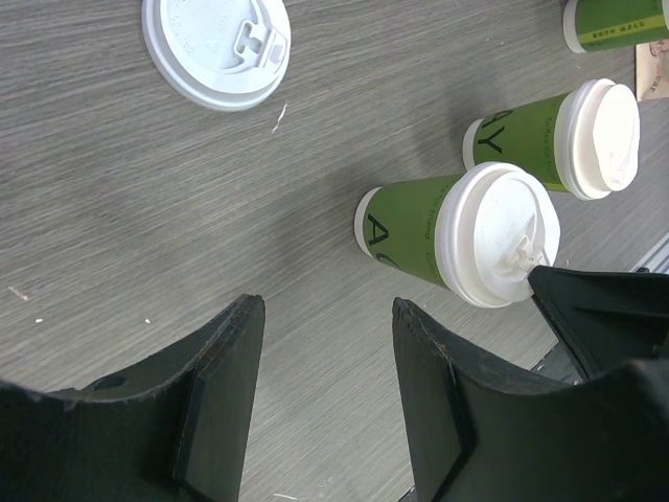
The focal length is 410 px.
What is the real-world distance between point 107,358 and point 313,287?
144 millimetres

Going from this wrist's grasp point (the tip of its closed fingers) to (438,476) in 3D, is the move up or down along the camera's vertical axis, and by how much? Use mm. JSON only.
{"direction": "down", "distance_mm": 29}

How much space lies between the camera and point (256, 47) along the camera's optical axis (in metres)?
0.251

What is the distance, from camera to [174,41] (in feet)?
0.744

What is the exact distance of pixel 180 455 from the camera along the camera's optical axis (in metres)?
0.069

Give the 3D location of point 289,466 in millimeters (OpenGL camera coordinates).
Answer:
(-37, -171, -326)

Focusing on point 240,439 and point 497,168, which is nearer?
point 240,439

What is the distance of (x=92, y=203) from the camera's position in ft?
0.751

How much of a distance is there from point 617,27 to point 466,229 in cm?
34.7

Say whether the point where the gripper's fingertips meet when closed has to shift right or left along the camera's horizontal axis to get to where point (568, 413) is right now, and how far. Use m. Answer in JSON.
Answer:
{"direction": "right", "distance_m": 0.029}

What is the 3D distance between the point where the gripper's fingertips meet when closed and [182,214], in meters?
0.148

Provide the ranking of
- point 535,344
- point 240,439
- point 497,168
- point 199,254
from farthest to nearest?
1. point 535,344
2. point 199,254
3. point 497,168
4. point 240,439

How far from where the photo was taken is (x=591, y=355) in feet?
0.673

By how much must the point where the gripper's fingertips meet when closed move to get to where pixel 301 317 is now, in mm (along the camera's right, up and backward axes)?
(-23, -31, -165)

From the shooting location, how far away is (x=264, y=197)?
11.21 inches

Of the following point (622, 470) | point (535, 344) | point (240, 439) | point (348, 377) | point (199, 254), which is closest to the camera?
point (622, 470)

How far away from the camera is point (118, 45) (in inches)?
8.89

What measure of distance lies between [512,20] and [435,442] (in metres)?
0.442

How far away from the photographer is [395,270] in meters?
0.360

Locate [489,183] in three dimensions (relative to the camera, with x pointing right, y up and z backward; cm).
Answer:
(8.7, 3.9, -23.0)

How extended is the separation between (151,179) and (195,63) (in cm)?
7.2

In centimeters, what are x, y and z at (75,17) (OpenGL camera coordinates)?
(-13.7, 12.4, -21.4)

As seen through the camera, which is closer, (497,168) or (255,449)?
(497,168)

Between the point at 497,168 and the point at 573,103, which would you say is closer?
the point at 497,168

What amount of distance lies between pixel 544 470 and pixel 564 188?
0.316 metres

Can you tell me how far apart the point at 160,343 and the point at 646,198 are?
0.704 m

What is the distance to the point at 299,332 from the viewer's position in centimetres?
31.5
